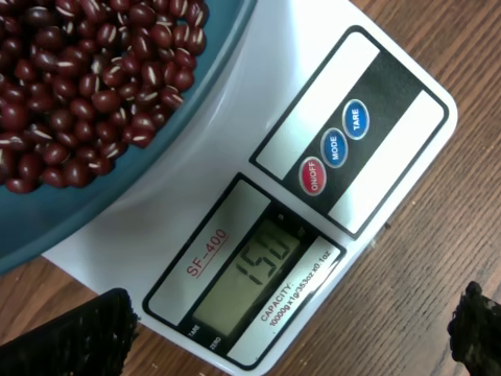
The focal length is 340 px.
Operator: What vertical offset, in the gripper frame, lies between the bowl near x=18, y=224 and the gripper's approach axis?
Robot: 2.5 centimetres up.
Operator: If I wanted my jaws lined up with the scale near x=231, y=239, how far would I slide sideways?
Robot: 2.7 centimetres left.
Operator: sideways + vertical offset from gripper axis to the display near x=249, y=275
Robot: 2.0 centimetres left; 2.1 centimetres down.
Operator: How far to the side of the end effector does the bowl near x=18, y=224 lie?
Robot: 7.4 centimetres left.
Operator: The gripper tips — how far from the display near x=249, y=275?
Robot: 4.9 centimetres.
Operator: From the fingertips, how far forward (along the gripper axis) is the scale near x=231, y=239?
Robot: 4.3 centimetres.
